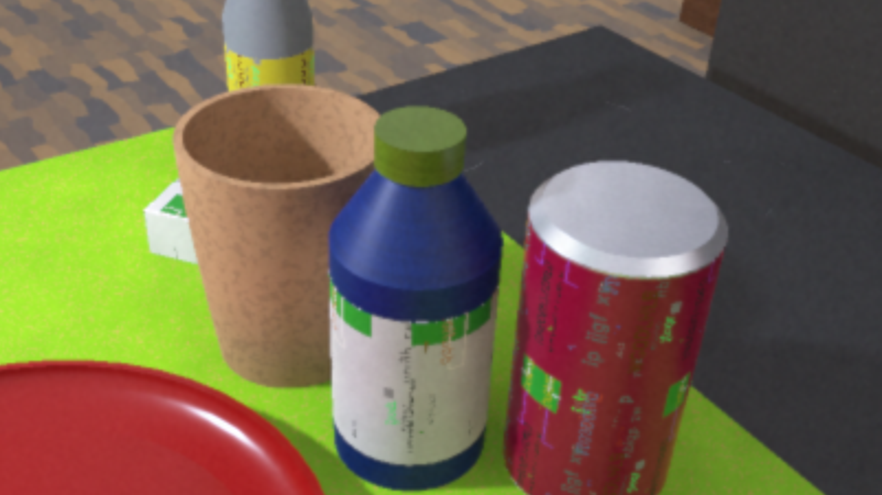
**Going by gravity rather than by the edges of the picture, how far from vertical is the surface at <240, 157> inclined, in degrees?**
4

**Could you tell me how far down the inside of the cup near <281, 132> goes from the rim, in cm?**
10

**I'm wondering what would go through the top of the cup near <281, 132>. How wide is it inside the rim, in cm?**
7

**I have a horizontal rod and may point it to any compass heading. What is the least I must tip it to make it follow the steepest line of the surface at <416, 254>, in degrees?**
58

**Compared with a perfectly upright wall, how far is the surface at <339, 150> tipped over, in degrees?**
4

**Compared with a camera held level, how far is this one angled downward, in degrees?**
35

